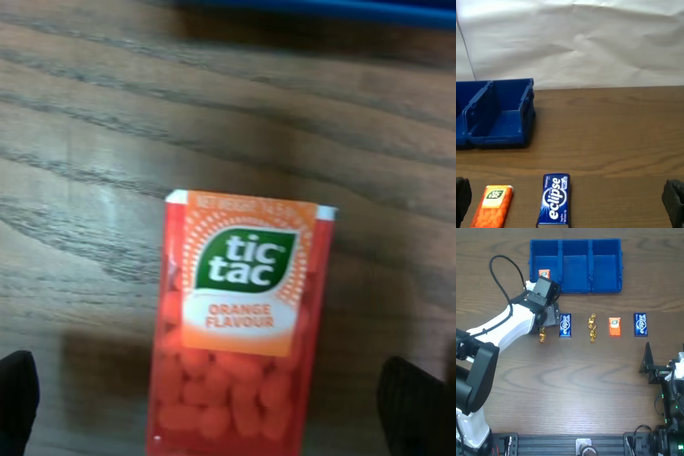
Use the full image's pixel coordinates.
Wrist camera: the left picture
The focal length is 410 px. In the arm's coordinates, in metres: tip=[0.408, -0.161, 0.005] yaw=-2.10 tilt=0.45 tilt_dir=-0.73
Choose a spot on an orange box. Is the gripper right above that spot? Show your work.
Orange box: pixel (236, 333)
Where the gripper would land: (200, 382)
Offset right in the image ≈ 0.008 m
Offset up in the image ≈ 0.012 m
Image right, in the arm's axes = (cos(yaw), sin(yaw)) = (cos(-2.10), sin(-2.10)) = (-0.505, -0.863)
Image up, in the arm's axes = (-sin(yaw), cos(yaw)) = (0.863, -0.505)
Move = offset right × image right + offset up × image up = 0.008 × (-0.505, -0.863) + 0.012 × (0.863, -0.505) = (0.006, -0.013) m
New position = tip + move = (0.408, -0.161) + (0.006, -0.013) = (0.414, -0.174) m
Length of the move = √(0.006² + (-0.013)²) = 0.014 m
Lined up (within 0.02 m)? 0.014 < 0.02, so yes
